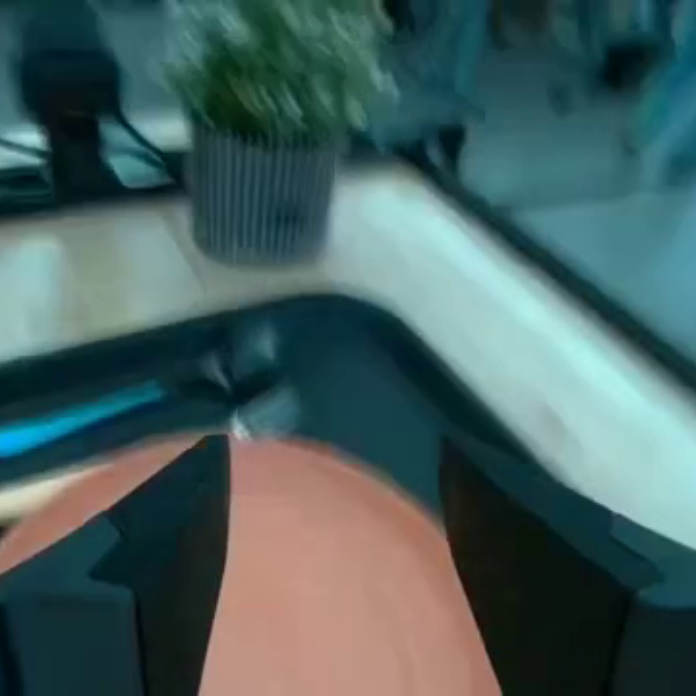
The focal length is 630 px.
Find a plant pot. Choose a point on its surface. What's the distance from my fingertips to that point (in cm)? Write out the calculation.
Where the fingertips would meet: at (333, 456), depth ≈ 10.9 cm
Plant pot: at (258, 182), depth ≈ 46.8 cm
Ahead = object depth − fingertip depth = 46.8 − 10.9 = 35.9 cm
Right of the fingertips ≈ -2.2 cm
Down from the fingertips ≈ -14.4 cm
Total distance = √(ahead² + right² + down²) = √(35.9² + (-2.2)² + (-14.4)²) = 38.7 cm
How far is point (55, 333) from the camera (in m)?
0.449
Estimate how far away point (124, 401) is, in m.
0.401
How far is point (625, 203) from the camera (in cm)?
234.1
